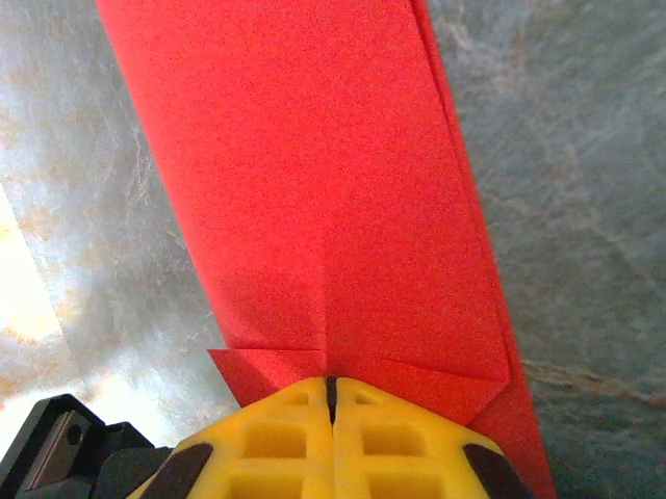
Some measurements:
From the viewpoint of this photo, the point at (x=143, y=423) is 0.314 metres away.
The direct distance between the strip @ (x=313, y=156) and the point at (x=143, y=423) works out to 0.322 metres.
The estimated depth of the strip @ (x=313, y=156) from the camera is 0.073 metres.
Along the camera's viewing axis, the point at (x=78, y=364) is 0.554 metres out.
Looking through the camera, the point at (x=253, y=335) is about 0.116 metres away.
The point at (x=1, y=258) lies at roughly 0.584 metres from the camera.
